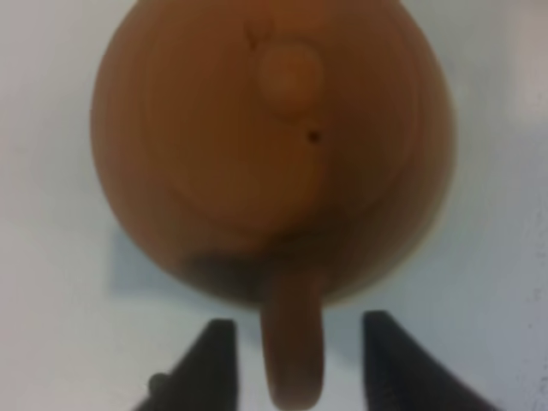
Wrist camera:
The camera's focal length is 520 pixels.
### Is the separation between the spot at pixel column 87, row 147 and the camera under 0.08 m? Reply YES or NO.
NO.

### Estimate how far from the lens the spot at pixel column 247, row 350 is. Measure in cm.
16.7 cm.

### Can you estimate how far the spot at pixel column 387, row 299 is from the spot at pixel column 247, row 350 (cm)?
4.8 cm.

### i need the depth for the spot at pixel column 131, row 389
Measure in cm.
16.5 cm.

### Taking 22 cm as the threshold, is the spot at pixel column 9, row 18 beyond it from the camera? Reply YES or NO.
NO.

